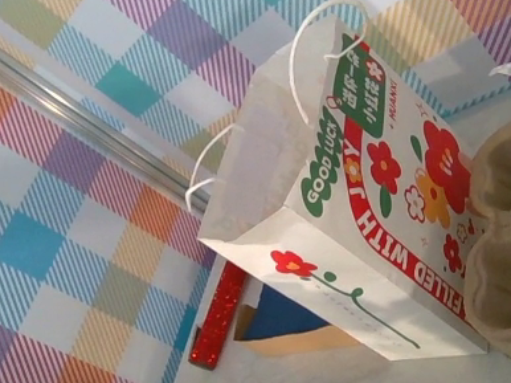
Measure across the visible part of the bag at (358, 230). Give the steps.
Physical size ≈ 22.0 cm
Opposite edges: (310, 309), (431, 111)
Apparent size = √((431 - 310)² + (309 - 111)²) = 232 px
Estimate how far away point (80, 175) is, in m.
0.92
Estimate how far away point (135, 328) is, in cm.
92.4
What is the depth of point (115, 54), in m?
0.79
